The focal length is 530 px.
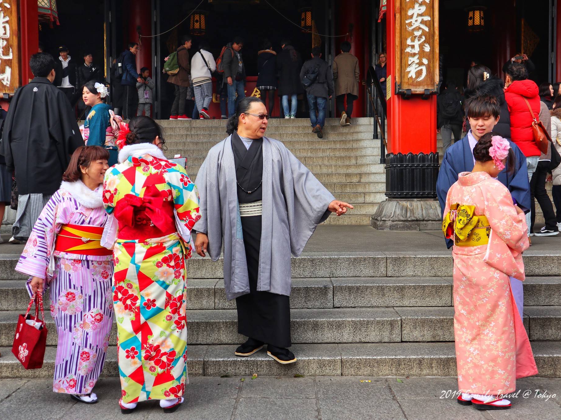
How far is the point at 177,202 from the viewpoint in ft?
9.72

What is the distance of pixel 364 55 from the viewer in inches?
481

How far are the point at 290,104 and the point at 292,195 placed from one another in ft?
23.0

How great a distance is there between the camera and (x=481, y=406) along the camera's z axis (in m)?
2.94

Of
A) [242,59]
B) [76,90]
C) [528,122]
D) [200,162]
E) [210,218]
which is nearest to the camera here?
[210,218]

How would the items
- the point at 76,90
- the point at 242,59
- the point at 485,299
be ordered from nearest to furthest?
the point at 485,299 < the point at 76,90 < the point at 242,59

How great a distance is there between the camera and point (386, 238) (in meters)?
5.76

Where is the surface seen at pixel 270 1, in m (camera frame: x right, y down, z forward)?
(-0.27, -5.39, 13.67)

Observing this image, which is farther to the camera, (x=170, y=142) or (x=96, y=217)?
(x=170, y=142)

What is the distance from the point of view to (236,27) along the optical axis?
1404 centimetres

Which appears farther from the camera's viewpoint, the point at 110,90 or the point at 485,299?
the point at 110,90

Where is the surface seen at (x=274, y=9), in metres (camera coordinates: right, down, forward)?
(-0.16, -5.10, 13.44)

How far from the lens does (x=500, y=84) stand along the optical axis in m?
4.85

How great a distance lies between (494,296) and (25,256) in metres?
2.64

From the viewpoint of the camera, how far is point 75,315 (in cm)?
309

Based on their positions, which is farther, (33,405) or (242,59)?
(242,59)

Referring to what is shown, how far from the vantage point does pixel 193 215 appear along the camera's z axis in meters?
2.98

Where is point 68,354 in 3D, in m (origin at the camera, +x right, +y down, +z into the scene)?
(-1.23, 0.84, 3.07)

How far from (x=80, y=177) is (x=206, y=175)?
80 centimetres

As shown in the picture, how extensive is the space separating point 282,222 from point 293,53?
7.17 m

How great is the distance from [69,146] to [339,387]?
3267 millimetres

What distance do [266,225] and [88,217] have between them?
3.61 feet

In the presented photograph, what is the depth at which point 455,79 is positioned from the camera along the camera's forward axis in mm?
14730
